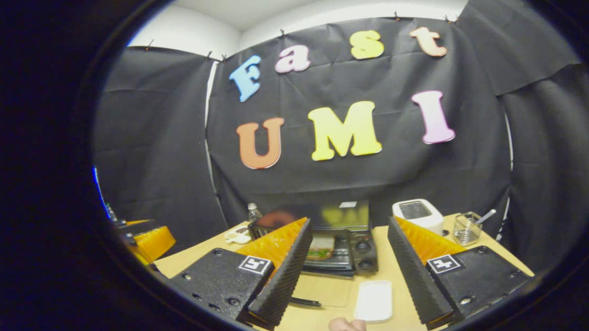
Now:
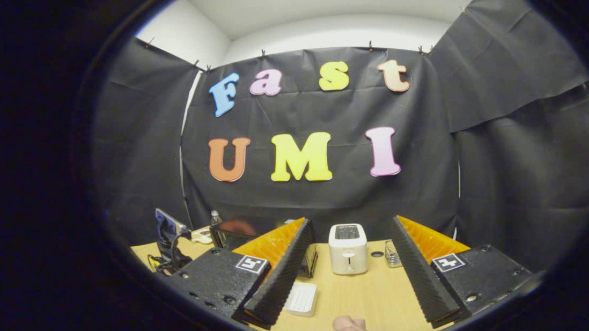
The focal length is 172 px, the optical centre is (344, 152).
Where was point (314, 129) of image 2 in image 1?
[354, 99]
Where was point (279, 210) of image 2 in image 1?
[325, 193]
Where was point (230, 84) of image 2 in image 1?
[252, 67]
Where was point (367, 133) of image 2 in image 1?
[414, 98]
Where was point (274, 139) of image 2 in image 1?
[311, 114]
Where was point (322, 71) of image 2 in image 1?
[353, 40]
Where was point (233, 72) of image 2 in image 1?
[253, 55]
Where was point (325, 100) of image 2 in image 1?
[361, 68]
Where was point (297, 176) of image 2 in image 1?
[342, 152]
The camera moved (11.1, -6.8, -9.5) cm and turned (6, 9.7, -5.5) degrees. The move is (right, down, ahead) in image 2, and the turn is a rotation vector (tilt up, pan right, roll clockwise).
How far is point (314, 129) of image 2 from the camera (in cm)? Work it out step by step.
Match in image 1: (354, 99)
Lens distortion: too large to triangulate
Depth by eye: about 98.5 cm
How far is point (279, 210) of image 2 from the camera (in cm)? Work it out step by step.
Match in image 1: (325, 193)
Lens distortion: too large to triangulate
Depth by eye: about 88.5 cm
